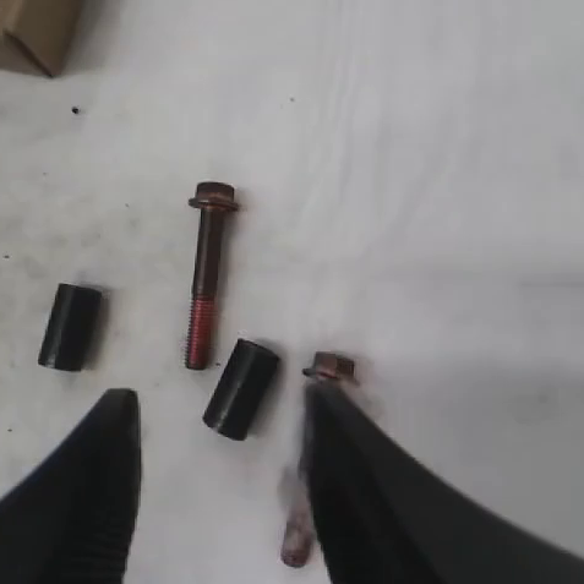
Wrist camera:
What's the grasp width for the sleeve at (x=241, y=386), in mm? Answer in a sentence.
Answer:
The real-world width of the sleeve at (x=241, y=386) is close to 17 millimetres.
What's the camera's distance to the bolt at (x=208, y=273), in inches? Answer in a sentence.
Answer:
The bolt at (x=208, y=273) sits 9.2 inches from the camera.
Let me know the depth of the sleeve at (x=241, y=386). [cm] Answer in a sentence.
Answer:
The estimated depth of the sleeve at (x=241, y=386) from the camera is 21.7 centimetres.
